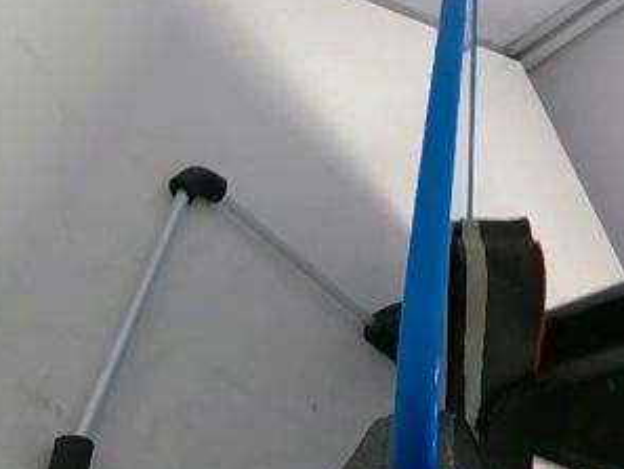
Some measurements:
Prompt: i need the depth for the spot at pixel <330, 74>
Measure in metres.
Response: about 0.488 metres

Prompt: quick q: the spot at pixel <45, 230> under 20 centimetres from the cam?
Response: no

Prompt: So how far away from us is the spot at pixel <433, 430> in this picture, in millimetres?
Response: about 111 millimetres

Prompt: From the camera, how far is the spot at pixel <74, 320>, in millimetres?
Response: about 269 millimetres

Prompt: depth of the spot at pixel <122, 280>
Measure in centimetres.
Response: about 29.2 centimetres

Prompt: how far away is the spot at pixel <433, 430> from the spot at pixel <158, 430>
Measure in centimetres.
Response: about 17.5 centimetres

